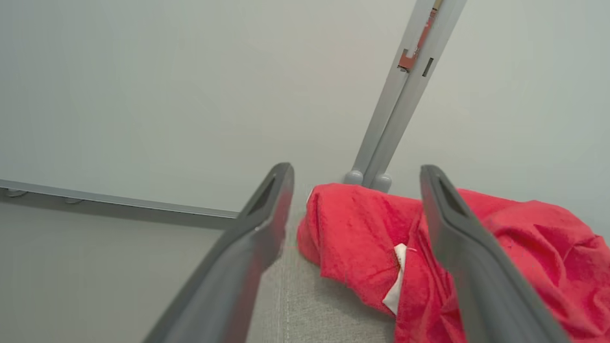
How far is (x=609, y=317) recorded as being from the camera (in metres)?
0.163

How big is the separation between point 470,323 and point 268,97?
0.541 m

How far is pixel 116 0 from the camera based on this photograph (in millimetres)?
474

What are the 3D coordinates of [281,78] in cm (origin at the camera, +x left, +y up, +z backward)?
(4.1, 16.2, -55.3)

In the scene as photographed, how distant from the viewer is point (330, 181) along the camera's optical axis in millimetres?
689

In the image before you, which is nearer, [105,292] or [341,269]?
[341,269]

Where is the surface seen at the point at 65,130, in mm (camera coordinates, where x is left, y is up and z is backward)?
(418, 74, -596)

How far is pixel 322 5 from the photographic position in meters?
0.485

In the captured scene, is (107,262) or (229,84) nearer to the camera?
(229,84)

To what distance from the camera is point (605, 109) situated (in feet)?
1.974

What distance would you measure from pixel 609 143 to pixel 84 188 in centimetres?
115.6

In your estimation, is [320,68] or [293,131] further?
[293,131]

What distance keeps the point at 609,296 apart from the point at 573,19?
1.862ft

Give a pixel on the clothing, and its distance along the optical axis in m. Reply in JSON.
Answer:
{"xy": [549, 262], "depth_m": 0.177}

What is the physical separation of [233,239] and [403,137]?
1.964ft

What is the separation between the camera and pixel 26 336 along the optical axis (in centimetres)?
52.5

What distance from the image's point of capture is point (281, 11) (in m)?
0.489

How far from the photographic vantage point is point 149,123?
0.595m
